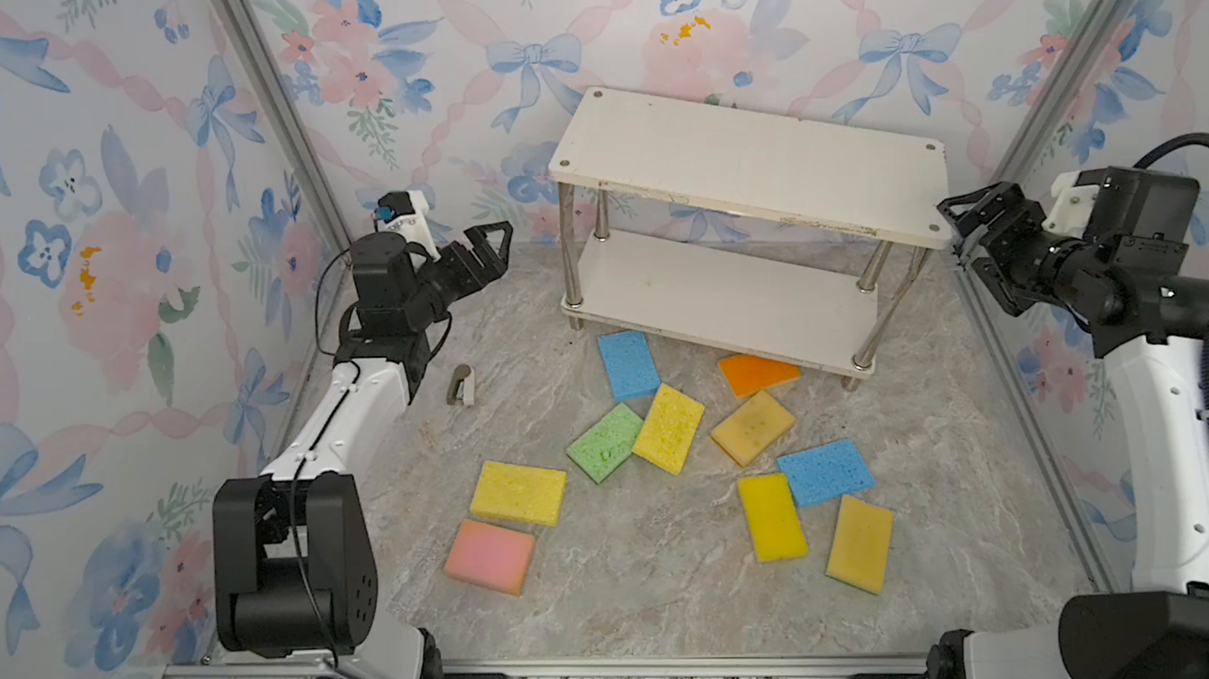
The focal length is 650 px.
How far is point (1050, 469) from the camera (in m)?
0.977
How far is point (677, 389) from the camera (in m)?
1.021
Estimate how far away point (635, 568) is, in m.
0.860
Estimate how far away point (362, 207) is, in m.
1.194
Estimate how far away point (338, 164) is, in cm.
112.1
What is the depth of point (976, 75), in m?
0.999
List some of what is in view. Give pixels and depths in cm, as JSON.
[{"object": "yellow cellulose sponge", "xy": [665, 436], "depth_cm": 95.7}, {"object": "bright yellow sponge", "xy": [772, 506], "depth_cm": 90.9}, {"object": "yellow green-backed sponge", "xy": [860, 557], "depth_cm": 85.3}]
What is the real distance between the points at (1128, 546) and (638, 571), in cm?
65.9
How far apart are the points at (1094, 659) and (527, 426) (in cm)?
72.2
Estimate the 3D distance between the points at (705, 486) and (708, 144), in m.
0.480
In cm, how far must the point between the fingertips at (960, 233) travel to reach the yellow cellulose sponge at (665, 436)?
47.2
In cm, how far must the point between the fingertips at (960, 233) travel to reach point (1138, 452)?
33.0
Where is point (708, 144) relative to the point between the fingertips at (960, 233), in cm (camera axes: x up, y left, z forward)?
13.8, 26.6, 14.0
